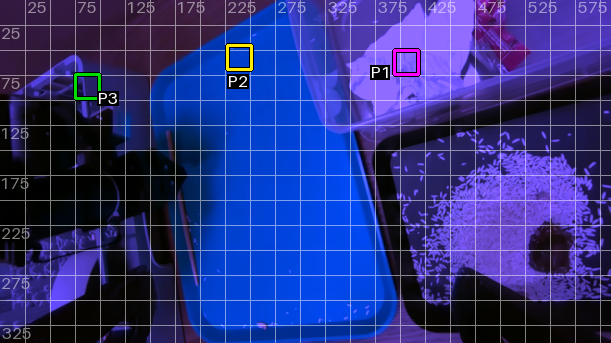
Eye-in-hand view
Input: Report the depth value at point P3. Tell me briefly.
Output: Measured from the camera, point P3 is 426 mm away.
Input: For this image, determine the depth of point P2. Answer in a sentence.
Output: The photo places point P2 at a depth of 426 mm.
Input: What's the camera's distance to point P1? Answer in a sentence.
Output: In camera coordinates, point P1 has a depth of 289 mm.
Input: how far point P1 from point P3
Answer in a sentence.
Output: The segment joining point P1 and point P3 has a length of 419 mm.
